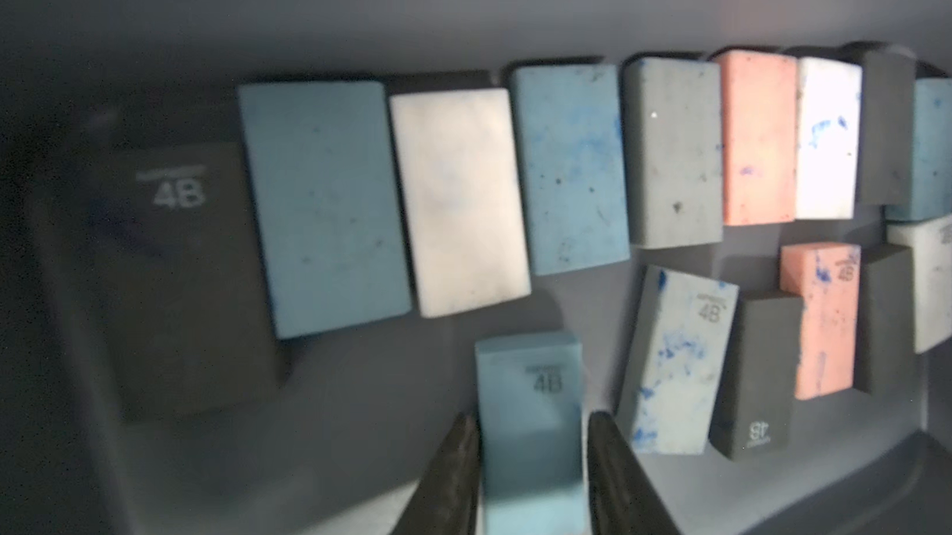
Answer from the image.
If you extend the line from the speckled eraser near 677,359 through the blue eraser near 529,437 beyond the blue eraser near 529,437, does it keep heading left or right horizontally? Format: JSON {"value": "left"}
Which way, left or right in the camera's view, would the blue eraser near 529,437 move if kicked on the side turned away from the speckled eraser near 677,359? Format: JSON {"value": "right"}
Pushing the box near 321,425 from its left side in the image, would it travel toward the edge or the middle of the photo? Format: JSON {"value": "the middle"}
